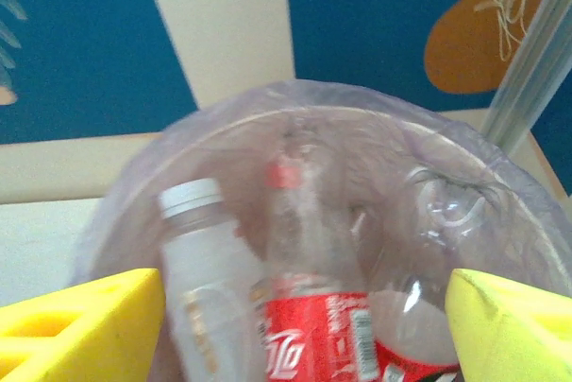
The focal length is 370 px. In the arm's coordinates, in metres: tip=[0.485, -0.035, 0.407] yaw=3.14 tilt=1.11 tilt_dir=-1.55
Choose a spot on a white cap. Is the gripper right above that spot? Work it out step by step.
White cap: at (192, 195)
Spot straight below the gripper: (314, 359)
Error right in the picture ~ -0.079 m
Error up in the picture ~ 0.096 m
Picture right, in the arm's axes = (cos(yaw), sin(yaw)) = (cos(3.14), sin(3.14)) = (-1.000, 0.002)
Picture up, in the arm's axes = (-sin(yaw), cos(yaw)) = (-0.002, -1.000)
Move = error right * picture right + error up * picture up = -0.079 * (-1.000, 0.002) + 0.096 * (-0.002, -1.000) = (0.079, -0.096) m
New position = tip + move = (0.485, -0.035) + (0.079, -0.096) = (0.564, -0.131) m
Distance to move = sqrt(0.079**2 + (-0.096)**2) = 0.124 m
Lined up (within 0.02 m)? 0.124 >= 0.02, so no
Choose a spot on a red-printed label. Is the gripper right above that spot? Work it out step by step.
Red-printed label: at (319, 337)
Spot straight below the gripper: (314, 359)
Error right in the picture ~ 0.002 m
Error up in the picture ~ 0.010 m
Picture right, in the arm's axes = (cos(yaw), sin(yaw)) = (cos(3.14), sin(3.14)) = (-1.000, 0.002)
Picture up, in the arm's axes = (-sin(yaw), cos(yaw)) = (-0.002, -1.000)
Move = error right * picture right + error up * picture up = 0.002 * (-1.000, 0.002) + 0.010 * (-0.002, -1.000) = (-0.002, -0.010) m
New position = tip + move = (0.485, -0.035) + (-0.002, -0.010) = (0.483, -0.045) m
Distance to move = sqrt((-0.002)**2 + (-0.010)**2) = 0.010 m
Lined up (within 0.02 m)? 0.010 < 0.02, so yes
